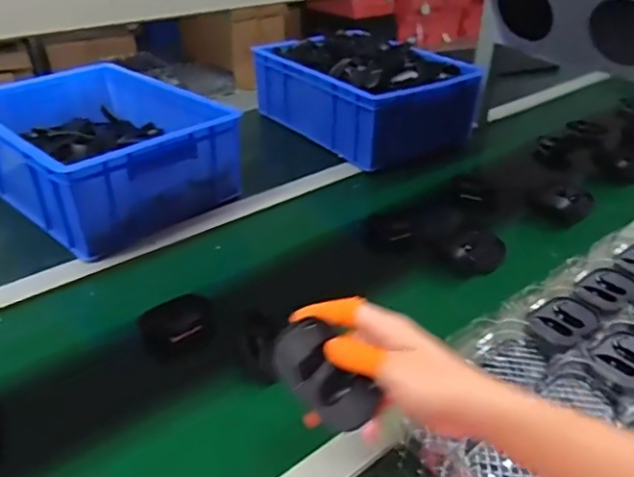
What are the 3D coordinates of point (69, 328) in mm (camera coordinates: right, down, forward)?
(-294, 107, 668)

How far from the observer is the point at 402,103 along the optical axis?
0.993 metres

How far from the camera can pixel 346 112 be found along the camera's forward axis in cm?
102.1

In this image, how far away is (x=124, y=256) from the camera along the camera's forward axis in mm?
791

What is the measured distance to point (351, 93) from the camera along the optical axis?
1005 millimetres

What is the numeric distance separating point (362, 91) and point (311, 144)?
228 millimetres

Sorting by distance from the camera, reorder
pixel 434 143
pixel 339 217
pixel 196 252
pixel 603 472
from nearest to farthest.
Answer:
pixel 603 472, pixel 196 252, pixel 339 217, pixel 434 143

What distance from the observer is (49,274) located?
2.427 feet

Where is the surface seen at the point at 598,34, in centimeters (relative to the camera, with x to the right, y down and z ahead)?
(45.0, -32.6, 89.8)

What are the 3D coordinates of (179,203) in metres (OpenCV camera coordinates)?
(-0.211, -0.054, 0.859)

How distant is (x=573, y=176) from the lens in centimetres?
112.8

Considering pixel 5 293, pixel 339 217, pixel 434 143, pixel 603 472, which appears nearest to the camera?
pixel 603 472

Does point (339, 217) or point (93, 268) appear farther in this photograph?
point (339, 217)

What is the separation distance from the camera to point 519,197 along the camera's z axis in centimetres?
94.4

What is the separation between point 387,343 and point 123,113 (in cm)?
83.8

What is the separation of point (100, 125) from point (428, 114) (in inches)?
24.46

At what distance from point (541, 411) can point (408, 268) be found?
50.5 cm

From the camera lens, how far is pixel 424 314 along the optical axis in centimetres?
85.8

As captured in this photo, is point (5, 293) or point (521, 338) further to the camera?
point (5, 293)

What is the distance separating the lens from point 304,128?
44.81 inches

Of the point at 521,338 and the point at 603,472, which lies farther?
the point at 521,338

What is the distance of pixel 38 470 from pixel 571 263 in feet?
2.174

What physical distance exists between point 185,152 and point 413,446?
0.526 metres
